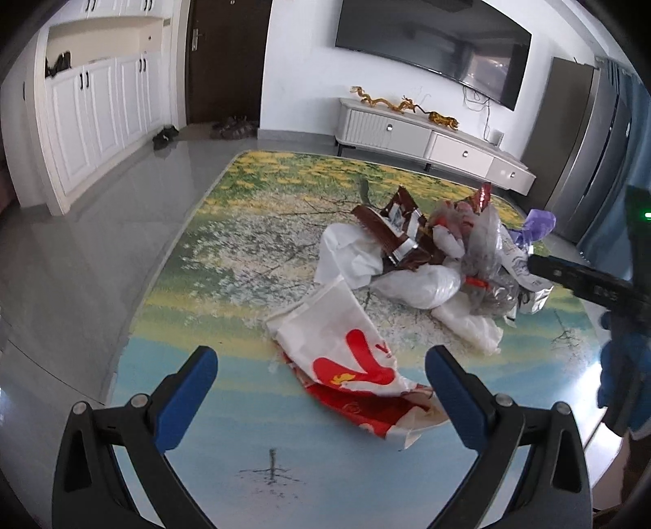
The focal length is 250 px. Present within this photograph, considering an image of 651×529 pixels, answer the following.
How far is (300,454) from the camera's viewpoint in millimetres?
117

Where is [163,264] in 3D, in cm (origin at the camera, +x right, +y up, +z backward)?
(-14.5, 0.9, -19.6)

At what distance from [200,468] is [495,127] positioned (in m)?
2.545

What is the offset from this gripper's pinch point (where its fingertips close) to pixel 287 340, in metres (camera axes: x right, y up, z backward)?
(-0.021, -0.007, -0.021)

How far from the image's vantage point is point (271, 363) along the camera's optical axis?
0.505ft

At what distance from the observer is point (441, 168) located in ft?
5.688

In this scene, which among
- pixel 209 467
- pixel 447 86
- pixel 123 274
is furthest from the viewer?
pixel 447 86

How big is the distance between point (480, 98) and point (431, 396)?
230.5 cm

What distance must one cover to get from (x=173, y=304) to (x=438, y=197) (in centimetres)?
39.8

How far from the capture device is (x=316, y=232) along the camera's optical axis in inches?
10.03

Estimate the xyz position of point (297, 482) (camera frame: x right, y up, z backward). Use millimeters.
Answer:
(-14, -117, -104)

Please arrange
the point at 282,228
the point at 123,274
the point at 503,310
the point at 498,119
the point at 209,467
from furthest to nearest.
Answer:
the point at 498,119, the point at 123,274, the point at 282,228, the point at 503,310, the point at 209,467

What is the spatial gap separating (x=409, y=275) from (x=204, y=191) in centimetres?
123.7

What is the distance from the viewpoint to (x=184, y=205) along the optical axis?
104.3 cm

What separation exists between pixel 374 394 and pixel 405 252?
12.3cm

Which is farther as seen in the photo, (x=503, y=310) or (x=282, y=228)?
(x=282, y=228)

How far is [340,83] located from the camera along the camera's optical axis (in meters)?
1.392

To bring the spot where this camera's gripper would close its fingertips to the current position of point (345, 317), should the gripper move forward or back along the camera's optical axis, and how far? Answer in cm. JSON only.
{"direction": "forward", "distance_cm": 2.8}

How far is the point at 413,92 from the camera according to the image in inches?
55.22

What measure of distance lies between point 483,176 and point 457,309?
2.016 meters

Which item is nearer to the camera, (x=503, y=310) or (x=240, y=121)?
(x=503, y=310)

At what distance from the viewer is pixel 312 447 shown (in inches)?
4.74

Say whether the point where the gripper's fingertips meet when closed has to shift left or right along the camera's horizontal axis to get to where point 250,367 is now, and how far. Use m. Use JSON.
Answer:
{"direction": "left", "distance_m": 0.047}

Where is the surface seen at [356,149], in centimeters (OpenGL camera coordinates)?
(25.5, 93.4, -170.1)

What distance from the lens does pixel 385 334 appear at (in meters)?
0.181

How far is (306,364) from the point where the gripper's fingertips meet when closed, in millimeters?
29

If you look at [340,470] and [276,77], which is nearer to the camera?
[340,470]
